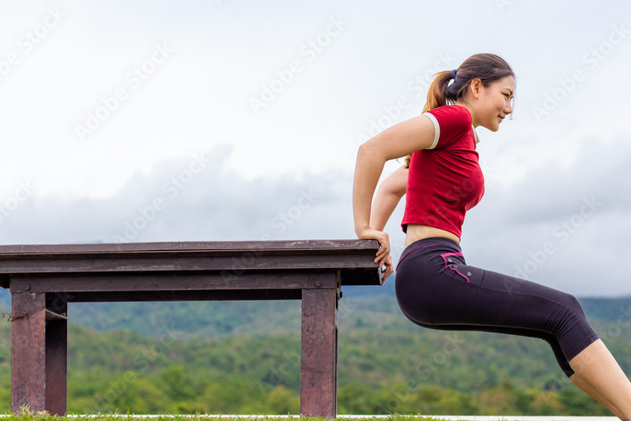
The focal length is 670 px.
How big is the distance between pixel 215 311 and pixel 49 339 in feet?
210

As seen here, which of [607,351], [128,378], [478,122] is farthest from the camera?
[128,378]

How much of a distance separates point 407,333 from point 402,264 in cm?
5493

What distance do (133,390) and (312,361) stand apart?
148 ft

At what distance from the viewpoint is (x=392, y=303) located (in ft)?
242

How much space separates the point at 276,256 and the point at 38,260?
1.66 m

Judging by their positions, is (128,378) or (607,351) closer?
(607,351)

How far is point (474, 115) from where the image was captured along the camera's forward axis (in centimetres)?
339

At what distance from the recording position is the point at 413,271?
3038mm

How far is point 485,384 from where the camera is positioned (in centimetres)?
4847

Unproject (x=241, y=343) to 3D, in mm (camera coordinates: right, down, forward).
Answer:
(-6026, 10779, 54214)

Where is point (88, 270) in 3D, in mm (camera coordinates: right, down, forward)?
(-1541, 413, 4619)

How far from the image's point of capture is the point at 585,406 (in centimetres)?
4304

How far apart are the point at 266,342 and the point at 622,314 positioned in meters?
26.5

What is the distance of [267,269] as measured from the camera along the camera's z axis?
4435 mm

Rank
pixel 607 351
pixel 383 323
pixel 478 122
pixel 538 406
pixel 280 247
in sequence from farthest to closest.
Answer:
pixel 383 323 > pixel 538 406 > pixel 280 247 > pixel 478 122 > pixel 607 351

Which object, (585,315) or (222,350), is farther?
(222,350)

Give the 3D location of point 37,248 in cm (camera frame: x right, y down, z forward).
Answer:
(-187, 26, 459)

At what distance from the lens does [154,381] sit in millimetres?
48417

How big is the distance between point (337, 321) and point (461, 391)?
155 feet

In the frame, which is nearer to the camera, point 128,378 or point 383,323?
point 128,378

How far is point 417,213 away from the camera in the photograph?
3.16 meters

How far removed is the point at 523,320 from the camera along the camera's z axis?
2.92 meters
